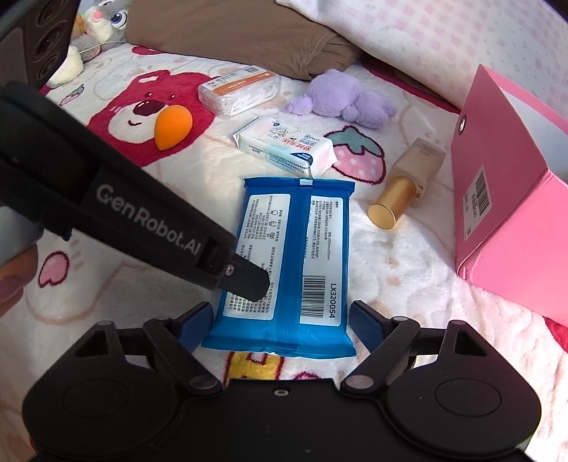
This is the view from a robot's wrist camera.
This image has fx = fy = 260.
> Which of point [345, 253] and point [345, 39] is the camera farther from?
Point [345, 39]
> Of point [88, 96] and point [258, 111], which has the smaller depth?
Point [258, 111]
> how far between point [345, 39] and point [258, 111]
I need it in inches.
About 7.2 in
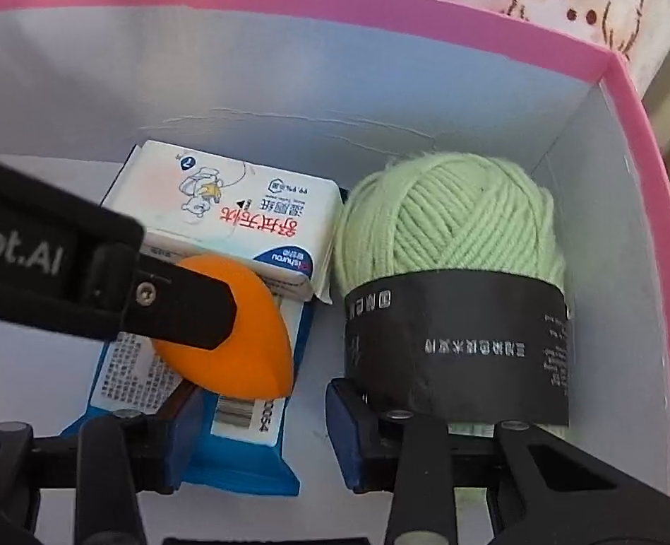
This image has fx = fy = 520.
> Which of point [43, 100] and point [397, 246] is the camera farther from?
Point [43, 100]
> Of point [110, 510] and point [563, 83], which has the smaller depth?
Point [110, 510]
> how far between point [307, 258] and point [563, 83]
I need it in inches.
About 4.1 in
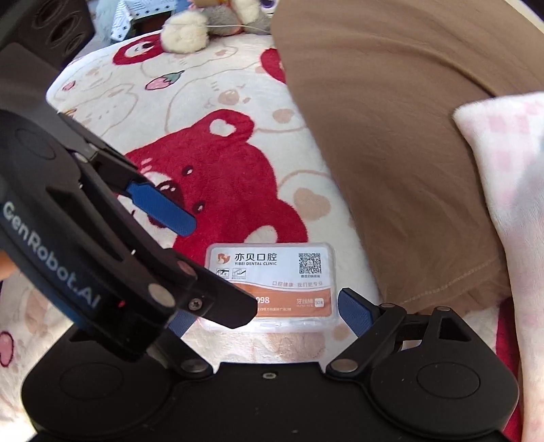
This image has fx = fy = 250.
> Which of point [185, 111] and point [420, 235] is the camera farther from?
Point [185, 111]
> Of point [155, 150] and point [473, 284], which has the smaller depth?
Point [473, 284]
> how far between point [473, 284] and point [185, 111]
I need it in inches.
About 14.3 in
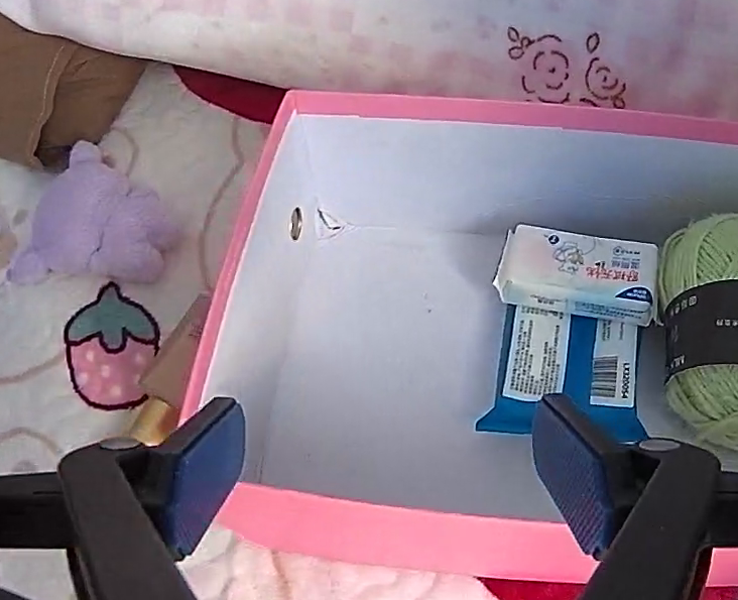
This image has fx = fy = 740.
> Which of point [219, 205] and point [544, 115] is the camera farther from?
Point [219, 205]
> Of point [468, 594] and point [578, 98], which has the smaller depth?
Point [468, 594]
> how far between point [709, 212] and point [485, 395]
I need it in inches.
About 6.2 in
